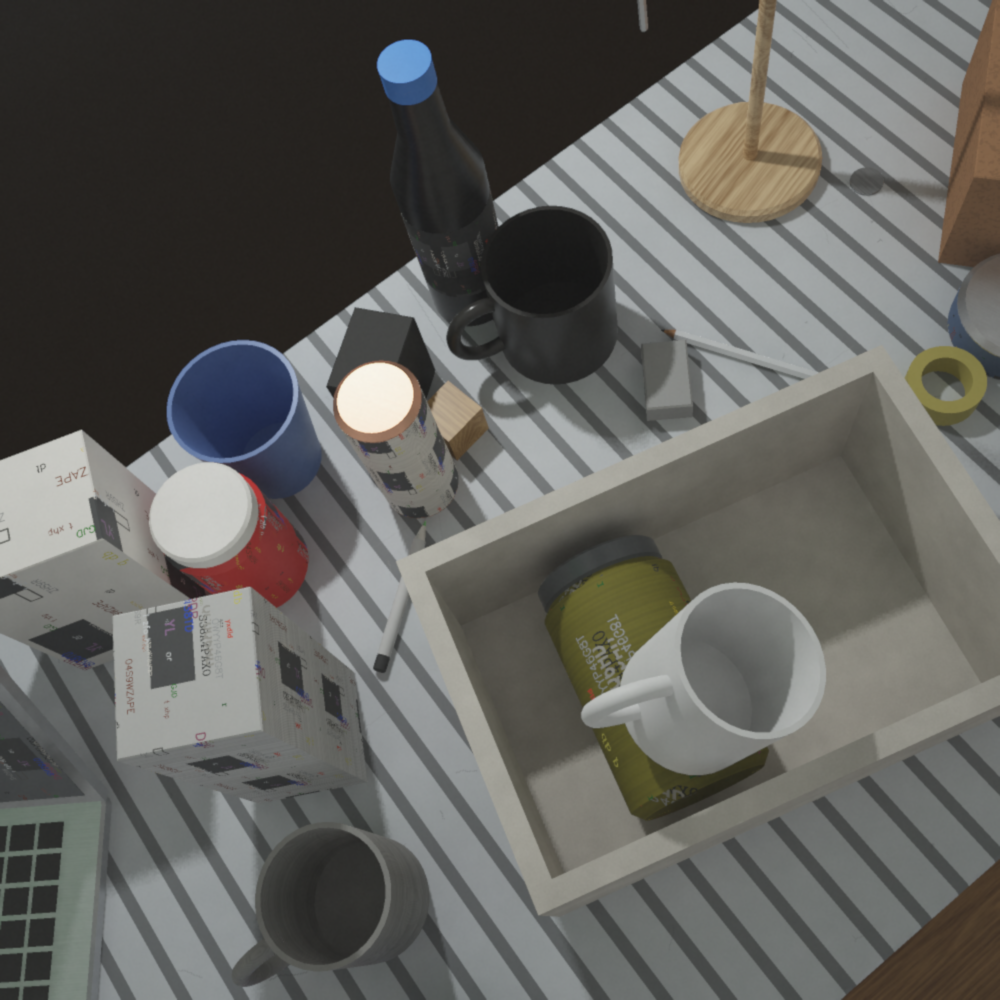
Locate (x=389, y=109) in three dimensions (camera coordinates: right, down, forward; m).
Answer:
(-0.120, -0.424, 1.164)

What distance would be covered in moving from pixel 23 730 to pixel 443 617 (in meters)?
0.257

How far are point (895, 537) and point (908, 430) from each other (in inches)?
4.34

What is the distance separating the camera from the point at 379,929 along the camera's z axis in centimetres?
54.7

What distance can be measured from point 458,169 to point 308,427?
0.194 metres

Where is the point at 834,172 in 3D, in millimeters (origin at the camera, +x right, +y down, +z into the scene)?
(247, -242, 792)

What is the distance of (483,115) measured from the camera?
126.8 centimetres

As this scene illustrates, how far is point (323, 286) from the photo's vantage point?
4.318 ft

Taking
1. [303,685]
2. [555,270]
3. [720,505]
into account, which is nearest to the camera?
[303,685]

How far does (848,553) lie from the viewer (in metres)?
0.684

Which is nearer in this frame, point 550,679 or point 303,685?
point 303,685

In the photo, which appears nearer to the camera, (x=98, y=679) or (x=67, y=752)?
(x=67, y=752)

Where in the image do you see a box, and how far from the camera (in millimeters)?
(78, 550), 578 millimeters

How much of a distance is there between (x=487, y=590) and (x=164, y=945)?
0.963 feet

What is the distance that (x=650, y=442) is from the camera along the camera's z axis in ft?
2.407

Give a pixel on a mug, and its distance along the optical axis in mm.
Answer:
(728,670), 586 mm

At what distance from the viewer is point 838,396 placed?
0.613m

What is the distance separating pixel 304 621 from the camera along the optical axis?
28.38 inches

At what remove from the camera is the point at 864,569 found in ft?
2.226
